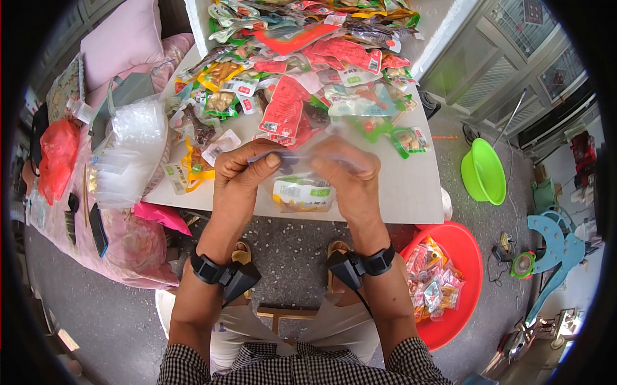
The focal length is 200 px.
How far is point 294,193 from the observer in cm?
25.1

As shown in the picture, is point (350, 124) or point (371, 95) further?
point (350, 124)

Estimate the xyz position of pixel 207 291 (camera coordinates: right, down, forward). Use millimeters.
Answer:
(-142, 138, 221)

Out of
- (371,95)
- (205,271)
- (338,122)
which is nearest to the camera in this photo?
(205,271)

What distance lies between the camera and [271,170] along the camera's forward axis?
0.20 metres

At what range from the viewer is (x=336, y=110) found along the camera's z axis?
1.154 feet

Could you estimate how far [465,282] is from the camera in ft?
2.51

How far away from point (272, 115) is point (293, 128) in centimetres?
5.2

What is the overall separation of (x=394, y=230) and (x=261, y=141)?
0.85m

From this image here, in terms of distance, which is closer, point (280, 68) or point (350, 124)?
point (280, 68)

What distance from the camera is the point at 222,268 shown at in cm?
23.3

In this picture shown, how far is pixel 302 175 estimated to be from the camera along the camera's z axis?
0.25 metres

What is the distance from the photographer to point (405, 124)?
45.8 cm

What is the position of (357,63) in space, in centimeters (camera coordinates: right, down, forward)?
(9.1, -24.8, 30.9)

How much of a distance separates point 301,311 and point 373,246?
660mm

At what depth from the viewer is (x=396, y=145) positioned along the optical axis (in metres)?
0.43

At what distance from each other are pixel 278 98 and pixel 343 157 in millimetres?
239

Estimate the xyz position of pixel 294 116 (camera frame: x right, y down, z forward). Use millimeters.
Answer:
(-29, -149, 365)

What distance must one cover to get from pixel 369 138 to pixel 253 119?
0.828 ft

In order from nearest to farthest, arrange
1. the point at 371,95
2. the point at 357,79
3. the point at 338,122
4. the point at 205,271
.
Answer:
the point at 205,271, the point at 357,79, the point at 371,95, the point at 338,122

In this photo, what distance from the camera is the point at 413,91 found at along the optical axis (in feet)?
1.65

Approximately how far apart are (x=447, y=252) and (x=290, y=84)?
104.1 cm
